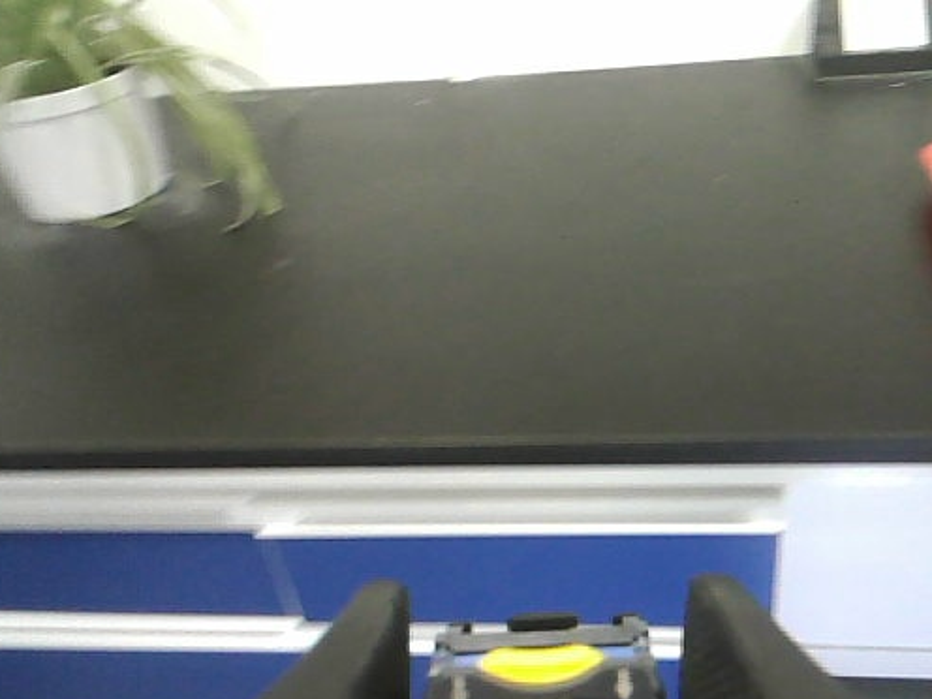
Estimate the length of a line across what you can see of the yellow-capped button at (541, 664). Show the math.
Actual span ≈ 1.6 cm
Edges: (480, 667), (598, 663)
Apparent span = √((598 − 480)² + (667 − 663)²) = 118 px
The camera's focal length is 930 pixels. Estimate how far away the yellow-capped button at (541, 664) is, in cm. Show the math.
Depth = focal length × actual span / apparent span = 930 × 1.6 / 118 = 12.6 cm
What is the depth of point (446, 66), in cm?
120.8
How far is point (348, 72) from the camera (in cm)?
122.7
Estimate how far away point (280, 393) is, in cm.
68.4
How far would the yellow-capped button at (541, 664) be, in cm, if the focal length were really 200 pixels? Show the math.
Depth = focal length × actual span / apparent span = 200 × 1.6 / 118 = 2.7 cm
